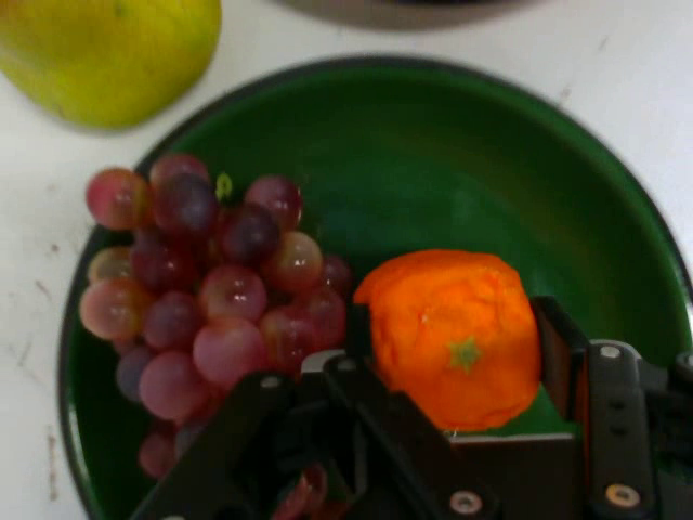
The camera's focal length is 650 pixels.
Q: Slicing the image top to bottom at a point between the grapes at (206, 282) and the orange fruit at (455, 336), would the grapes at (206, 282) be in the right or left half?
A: left
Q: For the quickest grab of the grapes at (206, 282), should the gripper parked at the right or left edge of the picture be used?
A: left
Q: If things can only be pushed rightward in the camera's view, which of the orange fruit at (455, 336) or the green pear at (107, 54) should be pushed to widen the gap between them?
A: the orange fruit
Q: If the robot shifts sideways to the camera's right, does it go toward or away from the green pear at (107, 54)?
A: away from
